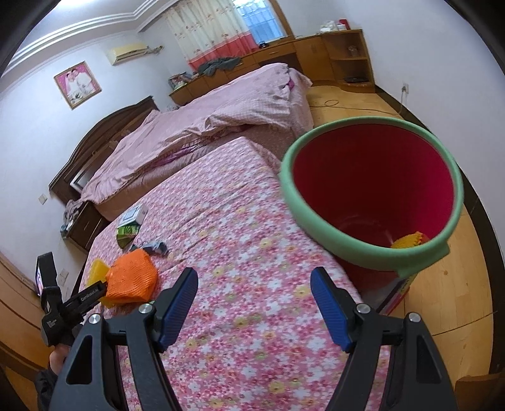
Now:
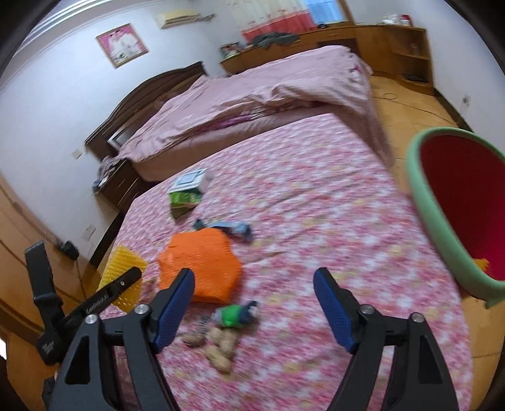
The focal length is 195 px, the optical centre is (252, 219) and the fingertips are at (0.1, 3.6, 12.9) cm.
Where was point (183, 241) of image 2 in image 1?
[121, 261]
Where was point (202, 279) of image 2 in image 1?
[131, 285]
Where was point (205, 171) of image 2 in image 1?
[141, 206]
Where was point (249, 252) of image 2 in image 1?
[165, 262]
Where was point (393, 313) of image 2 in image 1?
[264, 294]
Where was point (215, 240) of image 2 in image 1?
[140, 256]
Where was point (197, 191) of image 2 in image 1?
[136, 224]
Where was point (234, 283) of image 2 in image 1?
[153, 285]
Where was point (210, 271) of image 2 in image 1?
[136, 278]
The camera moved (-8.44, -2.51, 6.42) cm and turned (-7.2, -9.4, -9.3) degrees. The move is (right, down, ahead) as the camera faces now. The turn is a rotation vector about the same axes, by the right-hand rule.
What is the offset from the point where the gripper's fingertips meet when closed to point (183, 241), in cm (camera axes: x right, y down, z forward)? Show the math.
In image 1: (121, 261)
Lens distortion: too large to triangulate
Depth ≈ 21.3 cm
Right of the camera ≈ -8.0 cm
Down from the camera ≈ 2.6 cm
From the fingertips = (right, down, depth) - fingertips = (-8.0, 2.6, 21.3) - (0.1, 3.6, 12.9) = (-8.1, -1.0, 8.4) cm
Between the fingers? no
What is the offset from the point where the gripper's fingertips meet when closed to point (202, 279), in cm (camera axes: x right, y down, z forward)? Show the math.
In image 1: (131, 285)
Lens distortion: too large to triangulate
Depth ≈ 18.0 cm
Right of the camera ≈ -5.0 cm
Down from the camera ≈ 5.9 cm
From the fingertips = (right, down, depth) - fingertips = (-5.0, 5.9, 18.0) - (0.1, 3.6, 12.9) = (-5.1, 2.3, 5.1) cm
Between the fingers? no
